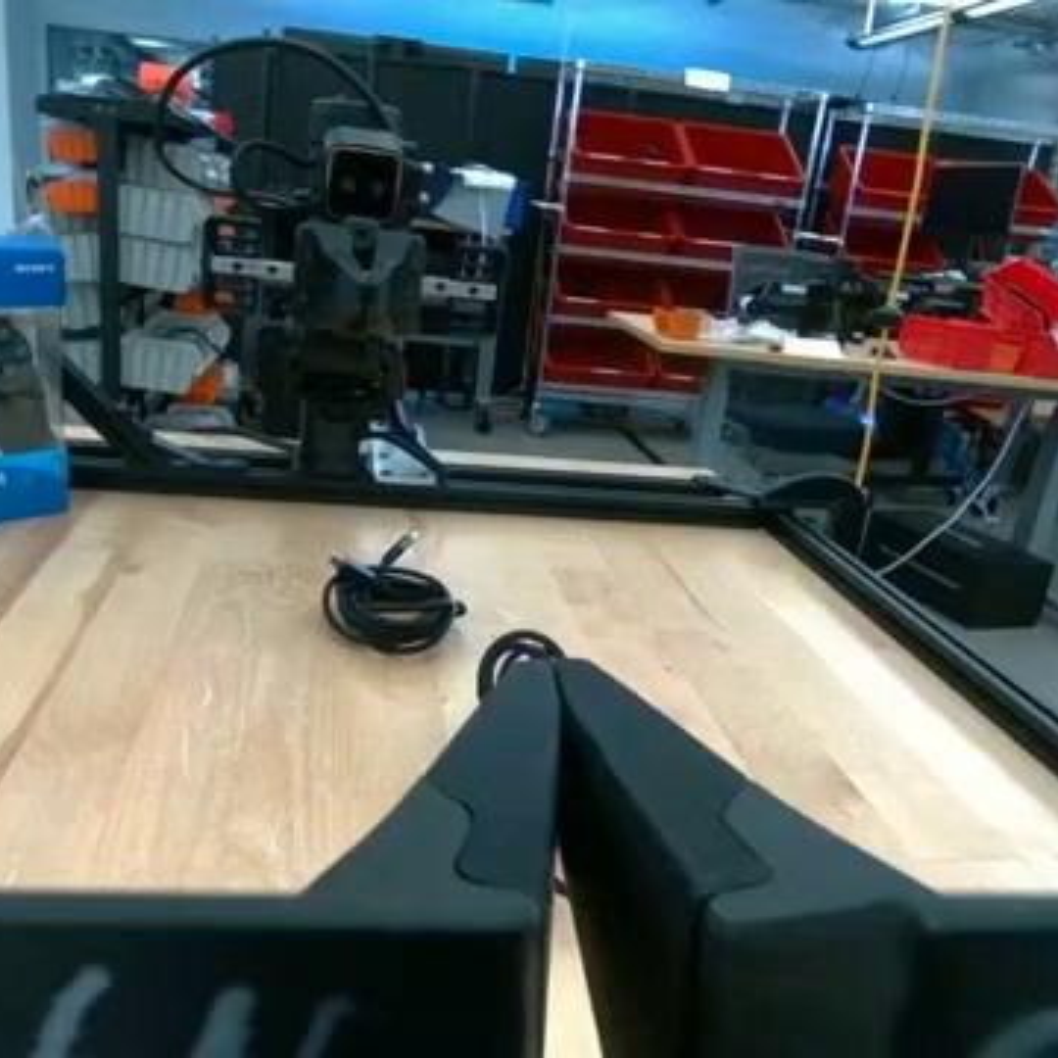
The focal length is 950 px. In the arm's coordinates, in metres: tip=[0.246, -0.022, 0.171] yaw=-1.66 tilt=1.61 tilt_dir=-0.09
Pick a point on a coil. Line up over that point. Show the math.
Coil: at (389, 606)
Spot straight below the gripper: below the picture
Offset right in the picture ≈ -0.030 m
Offset up in the picture ≈ 0.393 m
Picture right, in the arm's axes = (cos(yaw), sin(yaw)) = (cos(-1.66), sin(-1.66)) = (-0.089, -0.996)
Picture up, in the arm's axes = (-sin(yaw), cos(yaw)) = (0.996, -0.089)
Move = offset right * picture right + offset up * picture up = -0.030 * (-0.089, -0.996) + 0.393 * (0.996, -0.089) = (0.394, -0.005) m
Target = tip + move = (0.246, -0.022) + (0.394, -0.005) = (0.640, -0.027) m
Distance to move = sqrt(0.394^2 + (-0.005)^2) = 0.394 m
Already lined up (within 0.02 m)? 0.394 >= 0.02, so no
